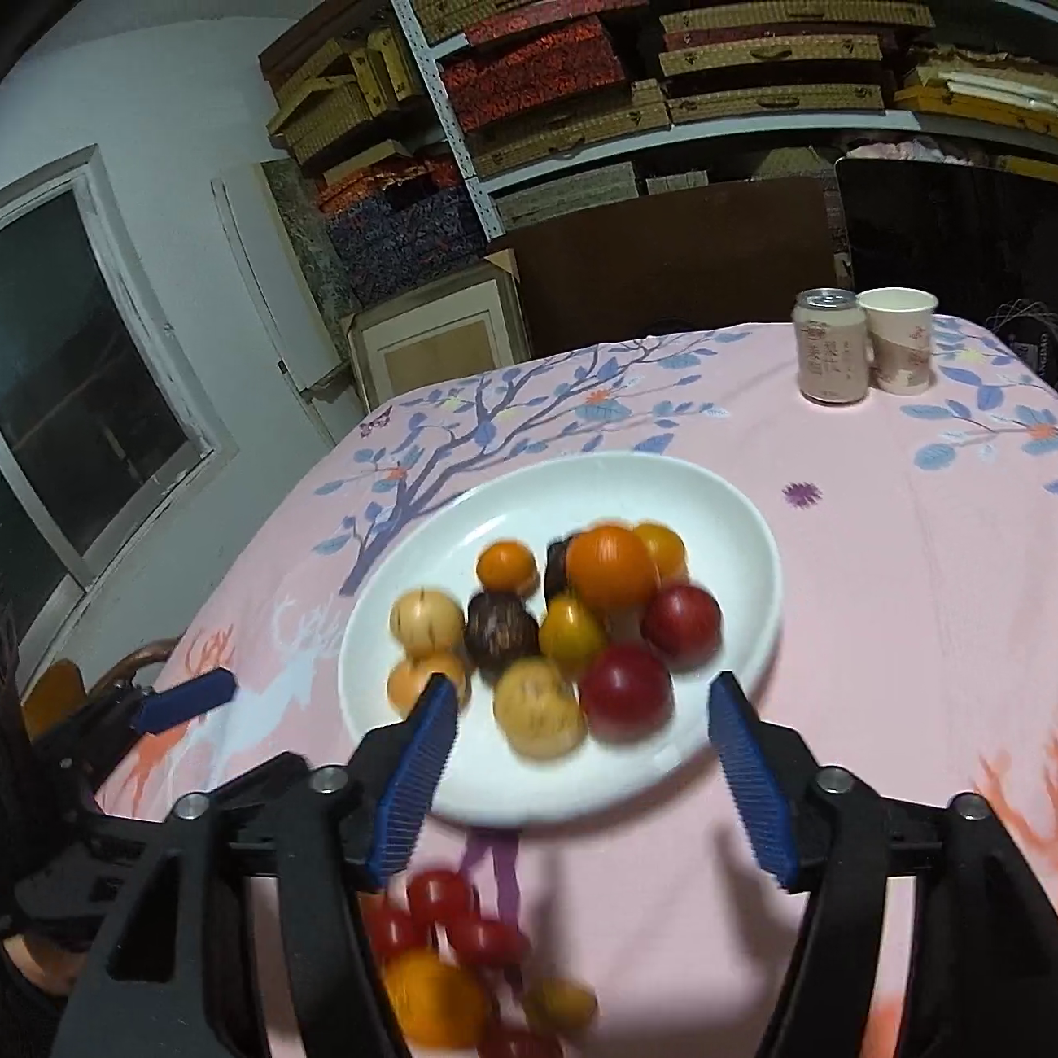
### How wide is the red fruit @ column 624, row 692 where the fingers would close on it? Use a full sentence.
Side to side, the width of the red fruit @ column 624, row 692 is about 3.9 centimeters.

### Find the distance between the plate and the camera. Use a full sentence.
The distance from the camera to the plate is 36.3 centimeters.

### Quick check: width of the big orange @ column 611, row 567? Use a full sentence.
The span of the big orange @ column 611, row 567 from edge to edge is 4.2 centimeters.

